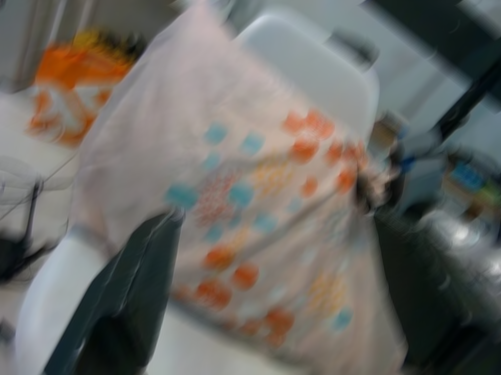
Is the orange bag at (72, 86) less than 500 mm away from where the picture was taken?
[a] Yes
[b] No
[b] No
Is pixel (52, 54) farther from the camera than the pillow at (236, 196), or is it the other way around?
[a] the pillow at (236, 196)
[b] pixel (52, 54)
[b] pixel (52, 54)
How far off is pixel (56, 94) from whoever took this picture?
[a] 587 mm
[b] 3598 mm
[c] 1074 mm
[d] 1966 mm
[c] 1074 mm
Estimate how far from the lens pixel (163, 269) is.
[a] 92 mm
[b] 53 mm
[a] 92 mm
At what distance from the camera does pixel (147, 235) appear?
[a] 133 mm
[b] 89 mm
[b] 89 mm
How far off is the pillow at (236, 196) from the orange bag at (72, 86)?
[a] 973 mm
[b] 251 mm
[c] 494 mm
[a] 973 mm
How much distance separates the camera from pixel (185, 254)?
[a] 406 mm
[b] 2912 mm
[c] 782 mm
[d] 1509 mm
[a] 406 mm
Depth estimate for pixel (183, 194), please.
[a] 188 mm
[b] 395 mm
[b] 395 mm
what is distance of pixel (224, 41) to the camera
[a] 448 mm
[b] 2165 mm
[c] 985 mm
[a] 448 mm
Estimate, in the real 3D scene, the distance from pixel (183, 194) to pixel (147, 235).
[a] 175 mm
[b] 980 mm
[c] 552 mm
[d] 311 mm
[d] 311 mm
